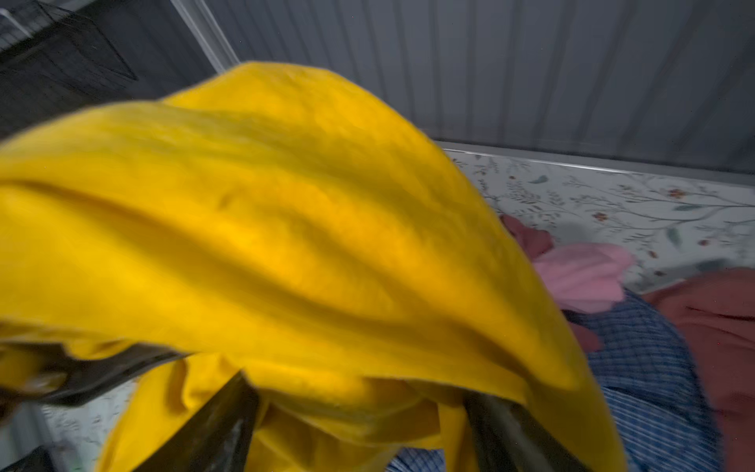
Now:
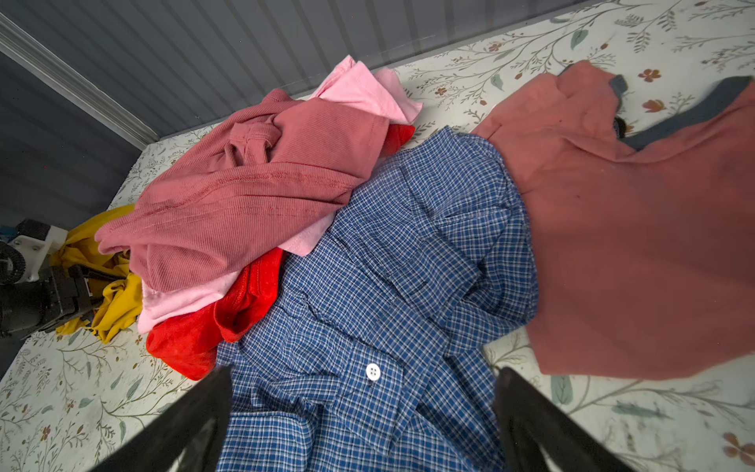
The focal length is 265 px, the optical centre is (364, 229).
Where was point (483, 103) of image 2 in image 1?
[652, 254]
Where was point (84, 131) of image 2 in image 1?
hidden
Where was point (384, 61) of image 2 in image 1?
[530, 147]
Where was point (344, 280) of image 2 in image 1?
hidden
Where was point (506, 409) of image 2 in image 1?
on the gripper
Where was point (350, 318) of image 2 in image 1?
hidden
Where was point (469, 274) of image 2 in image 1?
out of view
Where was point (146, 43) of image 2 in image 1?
[306, 53]
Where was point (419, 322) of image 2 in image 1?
out of view
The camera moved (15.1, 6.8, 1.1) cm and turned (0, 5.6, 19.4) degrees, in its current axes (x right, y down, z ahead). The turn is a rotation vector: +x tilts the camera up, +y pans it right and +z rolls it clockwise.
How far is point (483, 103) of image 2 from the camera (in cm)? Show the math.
Same point in image 1: (652, 254)
Lens distortion: small
With the camera's turn undone = (652, 254) rotated by (0, -5.6, -19.4) degrees = (594, 168)
Shift in x = 594 − 483 = 111 px
Pixels from centre = 594 − 364 = 230 px
Depth = (focal length × move right − pixels from centre × move ahead) ÷ shift = (265 × 15.1 − 230 × 1.1) ÷ 111 = (4001.5 − 253) ÷ 111 = 3748.5 ÷ 111 = 33.8 cm
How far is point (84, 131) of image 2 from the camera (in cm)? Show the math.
Same point in image 1: hidden, so can't triangulate
Estimated depth ≈ 65.3 cm
